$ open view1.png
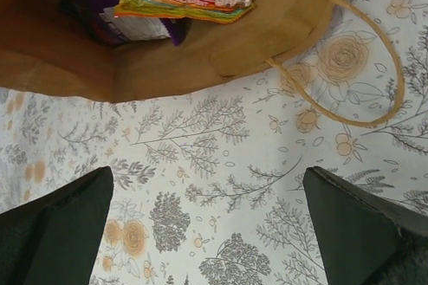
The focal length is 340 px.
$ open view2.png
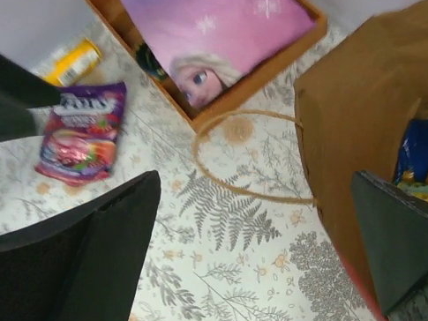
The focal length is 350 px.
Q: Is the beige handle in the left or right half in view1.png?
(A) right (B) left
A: A
